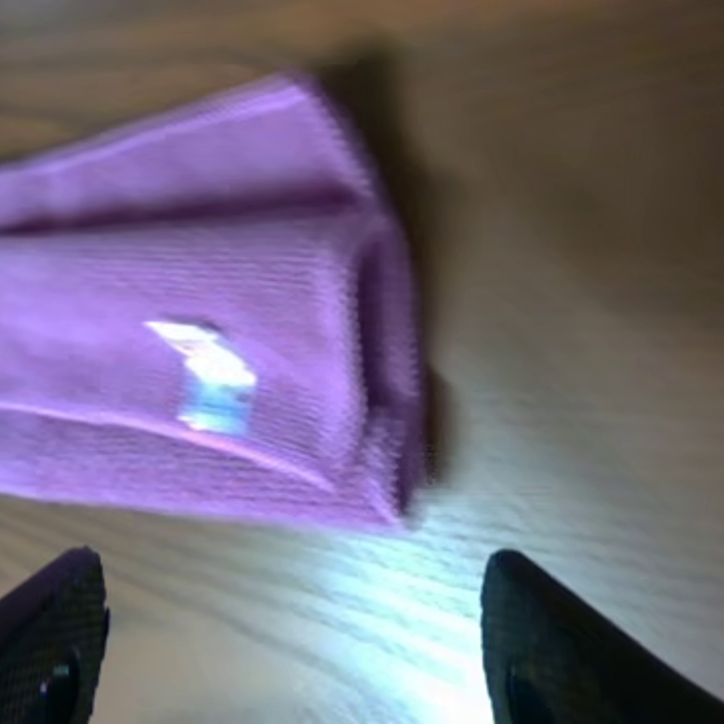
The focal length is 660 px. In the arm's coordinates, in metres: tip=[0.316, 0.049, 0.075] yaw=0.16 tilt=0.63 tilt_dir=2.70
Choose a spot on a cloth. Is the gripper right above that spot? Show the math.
Cloth: pixel (206, 222)
Where the gripper would land: (461, 469)
Offset right in the image ≈ -0.071 m
Offset up in the image ≈ 0.065 m
Image right, in the arm's axes = (cos(yaw), sin(yaw)) = (cos(0.16), sin(0.16)) = (0.987, 0.159)
Image up, in the arm's axes = (-sin(yaw), cos(yaw)) = (-0.159, 0.987)
Move = offset right × image right + offset up × image up = -0.071 × (0.987, 0.159) + 0.065 × (-0.159, 0.987) = (-0.080, 0.053) m
Goal = tip + move = (0.316, 0.049) + (-0.080, 0.053) = (0.236, 0.102) m
Length of the move = √((-0.080)² + 0.053²) = 0.096 m
Lined up (within 0.02 m)? 0.096 ≥ 0.02, so no
